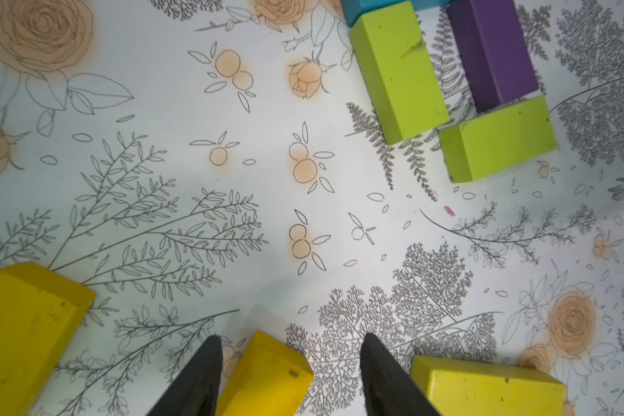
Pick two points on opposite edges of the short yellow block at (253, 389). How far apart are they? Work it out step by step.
True size ≈ 3.2 cm
Endpoints: (230, 377), (296, 412)
Apparent size = √((296 − 230)² + (412 − 377)²) = 75 px
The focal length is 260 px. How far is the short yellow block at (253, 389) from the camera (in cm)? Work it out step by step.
Depth = focal length × true size ÷ apparent size = 260 × 3.2 ÷ 75 = 11.1 cm
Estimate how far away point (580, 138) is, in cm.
16.9
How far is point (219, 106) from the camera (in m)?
0.123
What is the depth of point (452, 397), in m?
0.132
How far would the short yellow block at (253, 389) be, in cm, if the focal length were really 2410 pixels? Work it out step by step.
Depth = focal length × true size ÷ apparent size = 2410 × 3.2 ÷ 75 = 102.8 cm
